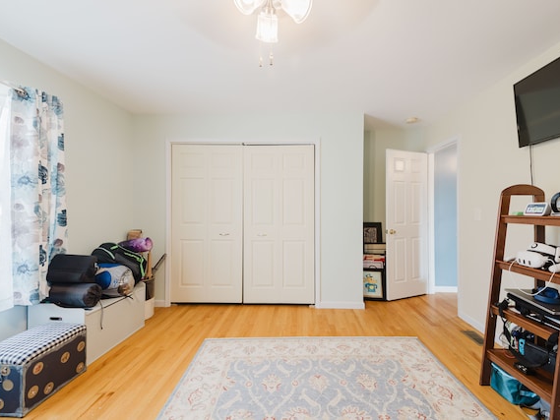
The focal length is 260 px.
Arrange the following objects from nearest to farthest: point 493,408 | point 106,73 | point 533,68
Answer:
point 493,408
point 533,68
point 106,73

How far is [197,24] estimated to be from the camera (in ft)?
5.68

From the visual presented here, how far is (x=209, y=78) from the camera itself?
2445 millimetres

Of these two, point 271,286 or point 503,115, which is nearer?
point 503,115

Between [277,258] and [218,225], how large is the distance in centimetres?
85

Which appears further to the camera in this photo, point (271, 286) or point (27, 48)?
point (271, 286)

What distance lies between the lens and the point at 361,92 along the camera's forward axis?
2.68 meters

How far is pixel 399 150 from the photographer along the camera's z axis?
3745mm

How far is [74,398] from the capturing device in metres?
1.77

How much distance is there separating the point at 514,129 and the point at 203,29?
8.59ft

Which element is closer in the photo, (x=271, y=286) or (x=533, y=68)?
(x=533, y=68)

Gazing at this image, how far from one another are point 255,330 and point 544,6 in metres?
3.24

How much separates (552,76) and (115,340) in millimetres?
4020

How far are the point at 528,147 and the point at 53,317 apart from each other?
4.02m

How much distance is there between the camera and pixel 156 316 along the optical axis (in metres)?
3.12

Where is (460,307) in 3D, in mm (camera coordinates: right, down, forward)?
(2071, 1118, 2924)

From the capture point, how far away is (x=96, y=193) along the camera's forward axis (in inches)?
113

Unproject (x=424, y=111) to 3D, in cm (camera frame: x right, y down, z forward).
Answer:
(177, -120, 312)

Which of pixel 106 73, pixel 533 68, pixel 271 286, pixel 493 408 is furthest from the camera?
pixel 271 286

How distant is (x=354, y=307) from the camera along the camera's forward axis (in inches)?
127

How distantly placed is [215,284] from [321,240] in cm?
148

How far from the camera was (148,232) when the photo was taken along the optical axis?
11.3 feet

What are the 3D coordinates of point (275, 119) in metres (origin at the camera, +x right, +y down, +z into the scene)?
(-0.05, -1.14, 3.30)
